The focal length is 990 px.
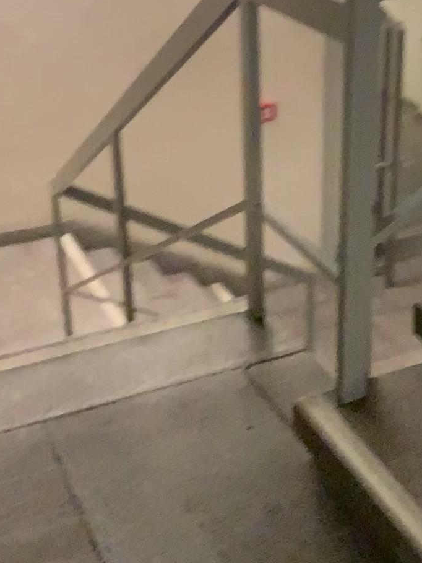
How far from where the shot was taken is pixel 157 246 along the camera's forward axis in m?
3.23

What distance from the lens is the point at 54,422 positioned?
2.32 metres

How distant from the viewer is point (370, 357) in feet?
6.74

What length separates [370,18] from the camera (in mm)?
1668

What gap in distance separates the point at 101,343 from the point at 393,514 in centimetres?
108

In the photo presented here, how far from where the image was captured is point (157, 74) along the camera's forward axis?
2776 millimetres

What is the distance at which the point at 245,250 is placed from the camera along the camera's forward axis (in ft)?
7.86

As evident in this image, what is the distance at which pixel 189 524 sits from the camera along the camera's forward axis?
198 centimetres

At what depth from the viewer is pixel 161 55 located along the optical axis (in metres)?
2.69

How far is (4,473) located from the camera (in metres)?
2.16

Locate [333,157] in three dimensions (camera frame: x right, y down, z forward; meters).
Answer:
(0.22, -0.23, 1.80)

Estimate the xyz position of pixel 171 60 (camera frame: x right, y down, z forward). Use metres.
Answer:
(-0.11, -0.59, 2.64)

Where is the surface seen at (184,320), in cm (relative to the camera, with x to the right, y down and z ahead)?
(-7, 10, 273)
